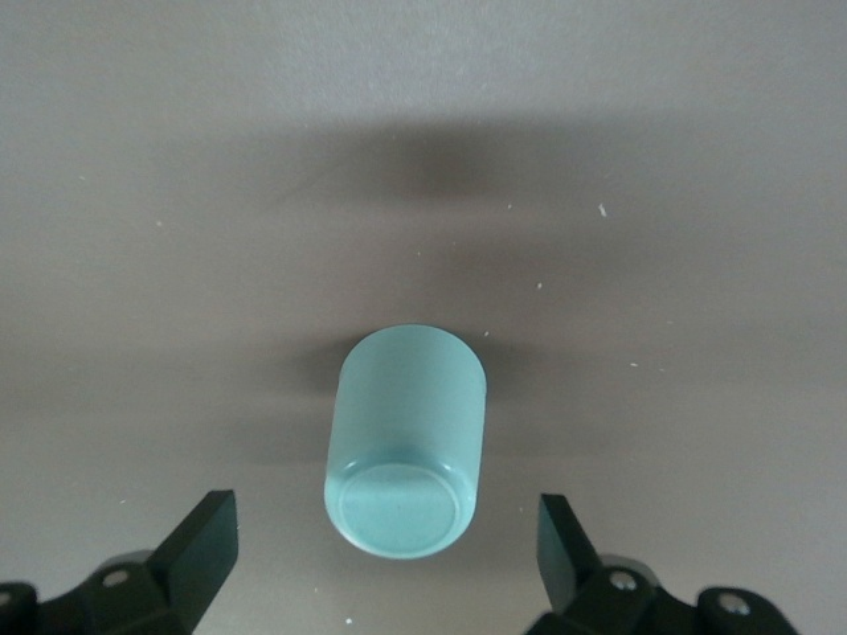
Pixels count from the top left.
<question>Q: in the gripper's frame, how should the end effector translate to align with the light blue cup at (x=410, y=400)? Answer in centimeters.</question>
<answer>Right 0.5 cm, then up 2.3 cm</answer>
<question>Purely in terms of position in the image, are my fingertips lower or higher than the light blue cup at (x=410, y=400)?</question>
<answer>Lower</answer>
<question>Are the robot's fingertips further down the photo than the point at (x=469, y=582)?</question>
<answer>No</answer>
